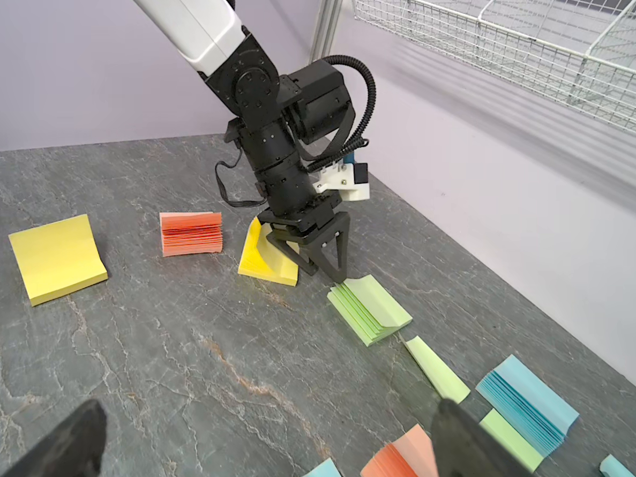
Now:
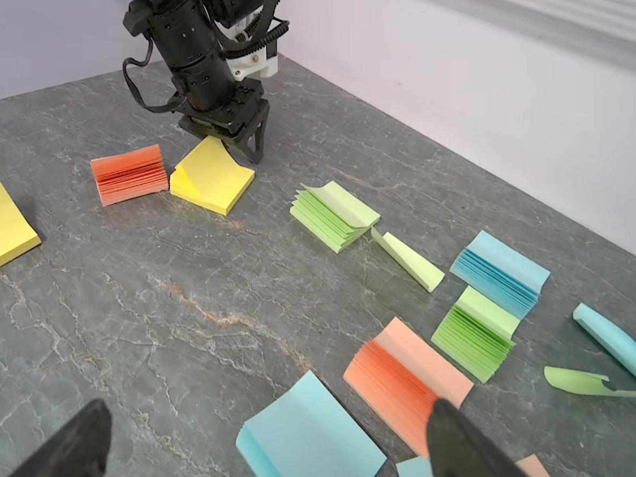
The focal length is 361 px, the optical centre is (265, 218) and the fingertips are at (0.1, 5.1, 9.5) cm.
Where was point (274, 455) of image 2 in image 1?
out of view
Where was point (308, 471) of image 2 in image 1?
out of view
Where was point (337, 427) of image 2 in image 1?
out of view
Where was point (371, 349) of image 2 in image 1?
[391, 451]
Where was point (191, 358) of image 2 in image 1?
[220, 418]
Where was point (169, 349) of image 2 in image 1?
[202, 405]
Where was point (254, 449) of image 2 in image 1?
out of view
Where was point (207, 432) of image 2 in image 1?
out of view
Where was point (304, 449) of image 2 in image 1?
out of view
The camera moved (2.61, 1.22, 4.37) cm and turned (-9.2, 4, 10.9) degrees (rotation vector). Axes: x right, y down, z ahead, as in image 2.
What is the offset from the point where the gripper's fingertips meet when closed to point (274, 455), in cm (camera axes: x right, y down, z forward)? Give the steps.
Match in image 1: out of view, so can't triangulate
Estimated depth ≈ 23.7 cm
Right of the camera ≈ 0.6 cm
Down from the camera ≈ 14.5 cm
From the fingertips = (right, down, depth) - fingertips = (0.6, 14.5, 23.7) - (0.1, 5.1, 9.5) = (0.5, 9.4, 14.2) cm
Would the fingertips close on that exact spot? no
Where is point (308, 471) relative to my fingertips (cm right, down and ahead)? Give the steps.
Match in image 1: out of view, so can't triangulate
Estimated depth ≈ 23.7 cm
Right of the camera ≈ 2.9 cm
Down from the camera ≈ 15.5 cm
From the fingertips = (right, down, depth) - fingertips = (2.9, 15.5, 23.7) - (0.1, 5.1, 9.5) = (2.8, 10.4, 14.2) cm
Would the fingertips close on that exact spot? no
